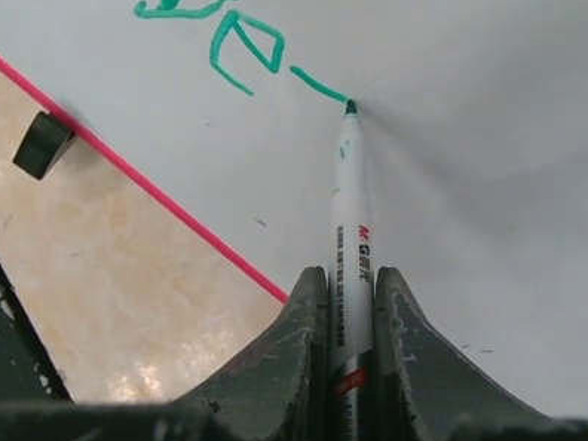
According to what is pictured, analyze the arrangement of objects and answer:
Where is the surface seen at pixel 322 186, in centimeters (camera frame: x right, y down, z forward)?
(1.0, -1.1, 21.3)

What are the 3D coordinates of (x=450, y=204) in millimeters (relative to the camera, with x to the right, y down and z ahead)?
(47, -5, 188)

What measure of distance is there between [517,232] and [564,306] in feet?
0.10

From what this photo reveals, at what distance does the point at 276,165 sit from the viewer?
21.8 cm

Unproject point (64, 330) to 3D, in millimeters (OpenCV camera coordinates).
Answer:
(-102, 49, 308)

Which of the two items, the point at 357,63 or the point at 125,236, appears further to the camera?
the point at 125,236

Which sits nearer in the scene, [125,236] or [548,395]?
[548,395]

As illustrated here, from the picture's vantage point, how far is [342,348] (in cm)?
9.3

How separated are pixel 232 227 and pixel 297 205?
1.58 inches

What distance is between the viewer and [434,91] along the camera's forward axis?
0.537 ft

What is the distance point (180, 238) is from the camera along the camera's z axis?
0.30 metres

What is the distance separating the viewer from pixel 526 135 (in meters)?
0.16

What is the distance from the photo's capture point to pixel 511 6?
0.449 feet

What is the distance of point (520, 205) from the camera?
0.17m

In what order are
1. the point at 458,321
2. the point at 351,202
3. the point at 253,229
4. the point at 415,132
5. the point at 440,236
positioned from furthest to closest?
the point at 253,229 → the point at 458,321 → the point at 440,236 → the point at 415,132 → the point at 351,202

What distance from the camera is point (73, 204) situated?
0.30m

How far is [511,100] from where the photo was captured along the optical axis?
15.3cm

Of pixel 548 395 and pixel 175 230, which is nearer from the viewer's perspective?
pixel 548 395

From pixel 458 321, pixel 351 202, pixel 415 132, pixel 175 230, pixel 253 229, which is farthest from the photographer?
pixel 175 230

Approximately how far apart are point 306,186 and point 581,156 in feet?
0.30

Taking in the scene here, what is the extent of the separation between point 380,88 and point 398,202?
0.137 ft

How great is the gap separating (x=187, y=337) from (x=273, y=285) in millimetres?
59

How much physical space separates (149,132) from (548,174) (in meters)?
0.14
